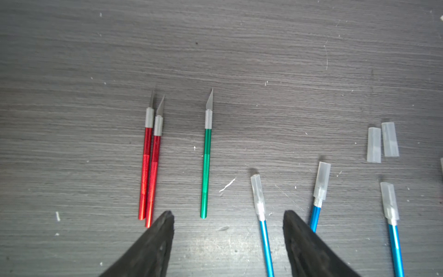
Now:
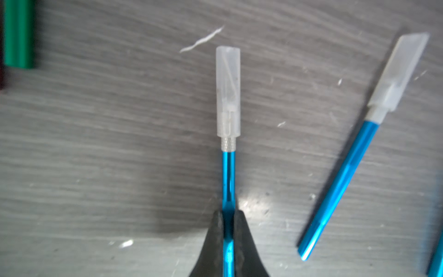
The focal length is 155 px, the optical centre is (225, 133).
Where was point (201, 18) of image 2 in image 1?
[226, 177]
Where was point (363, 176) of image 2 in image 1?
[324, 233]
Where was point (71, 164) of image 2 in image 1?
[178, 250]
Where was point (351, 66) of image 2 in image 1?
[299, 179]
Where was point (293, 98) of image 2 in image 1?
[273, 200]
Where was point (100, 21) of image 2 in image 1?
[188, 188]
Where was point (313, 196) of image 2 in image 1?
hidden
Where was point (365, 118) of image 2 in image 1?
[313, 203]
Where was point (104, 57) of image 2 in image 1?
[190, 201]
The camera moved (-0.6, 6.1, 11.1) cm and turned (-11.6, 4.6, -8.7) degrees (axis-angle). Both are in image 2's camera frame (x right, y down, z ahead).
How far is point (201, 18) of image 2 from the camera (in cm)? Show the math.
Match in image 1: (226, 177)
Lens distortion: small, but non-square pixels can throw off triangulation
Depth ≈ 7.5 cm
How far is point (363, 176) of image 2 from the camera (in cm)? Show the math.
Match in image 1: (324, 233)
Lens distortion: small, but non-square pixels can throw off triangulation
Depth ≈ 10.7 cm
